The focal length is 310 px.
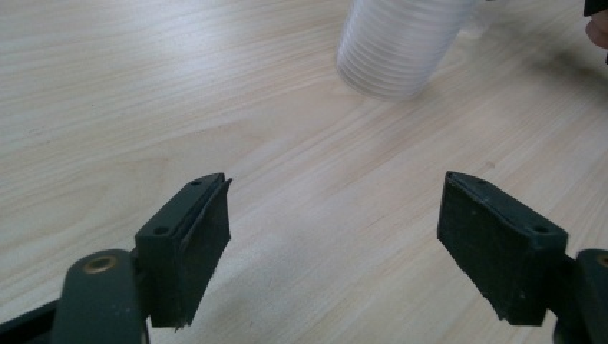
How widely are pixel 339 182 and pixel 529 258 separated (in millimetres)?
112

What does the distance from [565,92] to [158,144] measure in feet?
1.061

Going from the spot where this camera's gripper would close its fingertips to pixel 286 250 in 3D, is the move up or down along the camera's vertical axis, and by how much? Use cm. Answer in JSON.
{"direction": "down", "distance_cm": 3.0}

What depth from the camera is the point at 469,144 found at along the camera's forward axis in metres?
0.210

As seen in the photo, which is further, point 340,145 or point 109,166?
point 340,145

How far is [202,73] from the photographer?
202 millimetres

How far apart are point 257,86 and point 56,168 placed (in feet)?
0.387

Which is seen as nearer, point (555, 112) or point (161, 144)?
point (161, 144)

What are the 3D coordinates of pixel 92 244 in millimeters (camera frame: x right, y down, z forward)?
(-93, 32, 135)

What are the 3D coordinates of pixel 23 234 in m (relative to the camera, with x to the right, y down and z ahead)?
(-0.120, 0.027, 0.132)

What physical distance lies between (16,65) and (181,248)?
0.198 meters

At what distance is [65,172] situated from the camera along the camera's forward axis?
150 millimetres

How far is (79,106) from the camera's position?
0.172m

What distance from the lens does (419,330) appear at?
0.457 feet

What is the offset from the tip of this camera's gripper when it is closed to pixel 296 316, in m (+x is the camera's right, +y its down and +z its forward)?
(-0.013, 0.054, 0.020)

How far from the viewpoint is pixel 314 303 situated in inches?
5.42

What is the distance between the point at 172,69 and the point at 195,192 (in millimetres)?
147

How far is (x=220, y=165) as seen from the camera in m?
0.167

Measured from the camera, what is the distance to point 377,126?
0.203 metres

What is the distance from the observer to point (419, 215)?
172 mm

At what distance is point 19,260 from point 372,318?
0.151 metres

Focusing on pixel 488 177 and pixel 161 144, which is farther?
pixel 488 177

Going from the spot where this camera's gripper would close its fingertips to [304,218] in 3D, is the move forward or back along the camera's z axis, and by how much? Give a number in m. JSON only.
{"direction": "forward", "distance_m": 0.045}

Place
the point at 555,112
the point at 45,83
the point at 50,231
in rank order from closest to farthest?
the point at 50,231
the point at 45,83
the point at 555,112

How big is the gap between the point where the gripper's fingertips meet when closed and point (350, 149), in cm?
8.0

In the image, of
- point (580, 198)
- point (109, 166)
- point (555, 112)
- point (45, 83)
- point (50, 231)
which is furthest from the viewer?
point (555, 112)

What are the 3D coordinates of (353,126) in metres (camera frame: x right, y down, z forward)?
(0.031, -0.029, 0.199)
